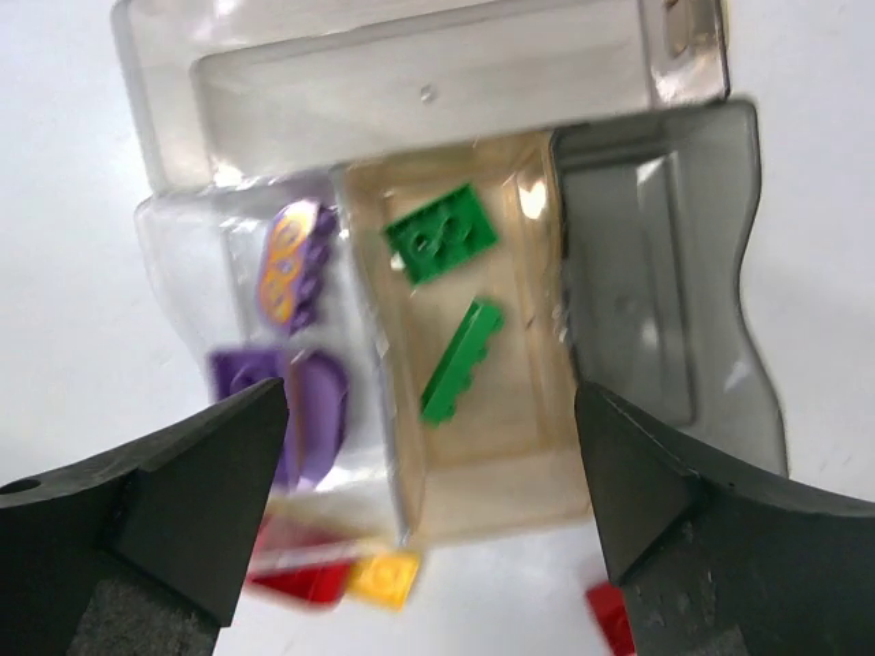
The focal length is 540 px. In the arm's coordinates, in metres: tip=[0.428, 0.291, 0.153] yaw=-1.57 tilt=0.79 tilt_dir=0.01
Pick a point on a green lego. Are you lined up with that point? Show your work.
Green lego: at (447, 231)
Spot straight below the gripper: (441, 340)
Error right in the picture ≈ 0.003 m
Error up in the picture ≈ 0.054 m
Picture right, in the arm's axes = (cos(yaw), sin(yaw)) = (cos(-1.57), sin(-1.57)) = (0.001, -1.000)
Picture up, in the arm's axes = (-sin(yaw), cos(yaw)) = (1.000, 0.001)
Move = error right × picture right + error up × picture up = 0.003 × (0.001, -1.000) + 0.054 × (1.000, 0.001) = (0.054, -0.003) m
Goal = tip + move = (0.428, 0.291) + (0.054, -0.003) = (0.482, 0.288) m
Distance to move = √(0.054² + (-0.003)²) = 0.054 m
Lined up (within 0.02 m)? 0.054 ≥ 0.02, so no
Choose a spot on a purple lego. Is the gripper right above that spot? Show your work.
Purple lego: at (295, 256)
Spot straight below the gripper: (441, 340)
Error right in the picture ≈ -0.064 m
Error up in the picture ≈ 0.042 m
Picture right, in the arm's axes = (cos(yaw), sin(yaw)) = (cos(-1.57), sin(-1.57)) = (0.001, -1.000)
Picture up, in the arm's axes = (-sin(yaw), cos(yaw)) = (1.000, 0.001)
Move = error right × picture right + error up × picture up = -0.064 × (0.001, -1.000) + 0.042 × (1.000, 0.001) = (0.042, 0.064) m
Goal = tip + move = (0.428, 0.291) + (0.042, 0.064) = (0.470, 0.355) m
Distance to move = √(0.042² + 0.064²) = 0.077 m
Lined up (within 0.02 m)? 0.077 ≥ 0.02, so no
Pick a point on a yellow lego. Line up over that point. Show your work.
Yellow lego: at (380, 580)
Spot straight below the gripper: (441, 340)
Error right in the picture ≈ -0.032 m
Error up in the picture ≈ -0.129 m
Picture right, in the arm's axes = (cos(yaw), sin(yaw)) = (cos(-1.57), sin(-1.57)) = (0.001, -1.000)
Picture up, in the arm's axes = (-sin(yaw), cos(yaw)) = (1.000, 0.001)
Move = error right × picture right + error up × picture up = -0.032 × (0.001, -1.000) + (-0.129) × (1.000, 0.001) = (-0.129, 0.032) m
Goal = tip + move = (0.428, 0.291) + (-0.129, 0.032) = (0.299, 0.323) m
Distance to move = √((-0.129)² + 0.032²) = 0.133 m
Already lined up (within 0.02 m)? 0.133 ≥ 0.02, so no
